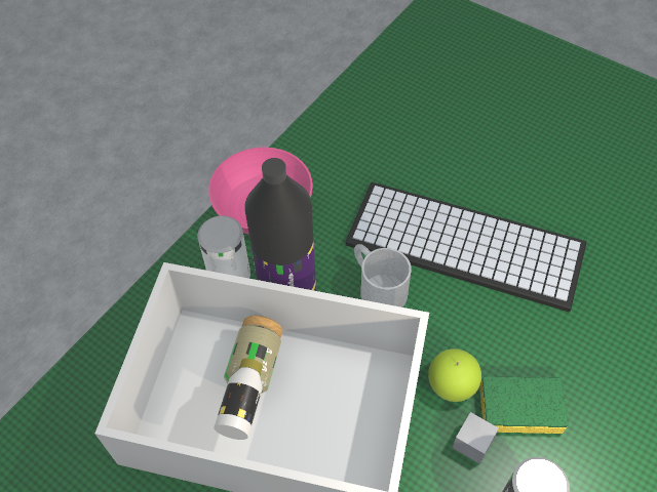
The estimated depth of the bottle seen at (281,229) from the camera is 100.1 centimetres.
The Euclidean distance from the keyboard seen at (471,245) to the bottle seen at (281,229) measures 37.6 centimetres.
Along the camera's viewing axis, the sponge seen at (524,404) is 108.4 centimetres out.
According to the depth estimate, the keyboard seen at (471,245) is 124.6 centimetres from the camera.
